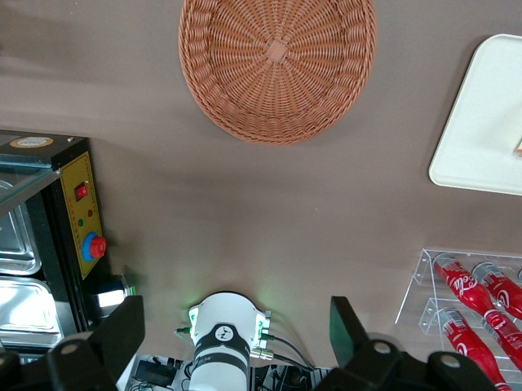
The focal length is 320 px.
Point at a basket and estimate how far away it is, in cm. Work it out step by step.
Location: (276, 69)
Edges: (183, 72), (369, 72)
Size in pixels = 369 − 183 = 186 px
Physical size ≈ 28.5 cm
Distance from the camera = focal length × physical size / size in pixels = 320 × 28.5 / 186 = 49.0 cm
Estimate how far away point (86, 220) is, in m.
0.60
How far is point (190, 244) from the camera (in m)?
0.70
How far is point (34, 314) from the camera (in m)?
0.62
